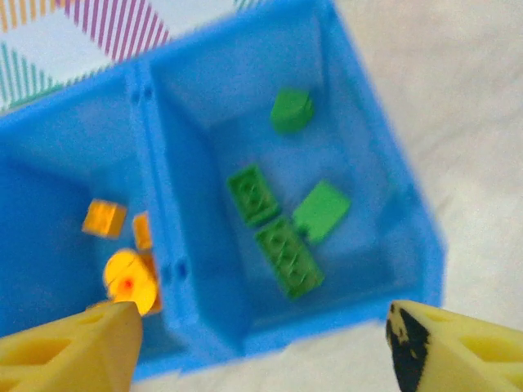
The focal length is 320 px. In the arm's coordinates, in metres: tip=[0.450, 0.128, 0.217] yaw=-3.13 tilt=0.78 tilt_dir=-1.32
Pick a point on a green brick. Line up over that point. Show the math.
Green brick: at (257, 204)
Going straight down, the gripper lands at: (314, 302)
Error right in the image ≈ -0.046 m
Error up in the image ≈ 0.086 m
Image right, in the arm's axes = (cos(yaw), sin(yaw)) = (cos(-3.13), sin(-3.13)) = (-1.000, -0.012)
Image up, in the arm's axes = (-sin(yaw), cos(yaw)) = (0.012, -1.000)
Move = error right * image right + error up * image up = -0.046 * (-1.000, -0.012) + 0.086 * (0.012, -1.000) = (0.047, -0.085) m
Goal = tip + move = (0.450, 0.128) + (0.047, -0.085) = (0.497, 0.043) m
Length of the move = sqrt(0.047^2 + (-0.085)^2) = 0.097 m
Lined up before the move (within 0.02 m)? 0.097 >= 0.02, so no
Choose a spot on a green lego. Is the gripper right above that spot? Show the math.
Green lego: at (295, 267)
Going straight down, the gripper lands at: (314, 302)
Error right in the image ≈ -0.013 m
Error up in the image ≈ 0.028 m
Image right, in the arm's axes = (cos(yaw), sin(yaw)) = (cos(-3.13), sin(-3.13)) = (-1.000, -0.012)
Image up, in the arm's axes = (-sin(yaw), cos(yaw)) = (0.012, -1.000)
Move = error right * image right + error up * image up = -0.013 * (-1.000, -0.012) + 0.028 * (0.012, -1.000) = (0.013, -0.028) m
Goal = tip + move = (0.450, 0.128) + (0.013, -0.028) = (0.463, 0.100) m
Length of the move = sqrt(0.013^2 + (-0.028)^2) = 0.031 m
Lined up (within 0.02 m)? 0.031 >= 0.02, so no
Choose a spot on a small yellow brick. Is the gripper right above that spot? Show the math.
Small yellow brick: at (140, 222)
Going straight down, the gripper lands at: (314, 302)
Error right in the image ≈ -0.161 m
Error up in the image ≈ 0.074 m
Image right, in the arm's axes = (cos(yaw), sin(yaw)) = (cos(-3.13), sin(-3.13)) = (-1.000, -0.012)
Image up, in the arm's axes = (-sin(yaw), cos(yaw)) = (0.012, -1.000)
Move = error right * image right + error up * image up = -0.161 * (-1.000, -0.012) + 0.074 * (0.012, -1.000) = (0.162, -0.072) m
Goal = tip + move = (0.450, 0.128) + (0.162, -0.072) = (0.612, 0.056) m
Length of the move = sqrt(0.162^2 + (-0.072)^2) = 0.177 m
Lined up (within 0.02 m)? 0.177 >= 0.02, so no
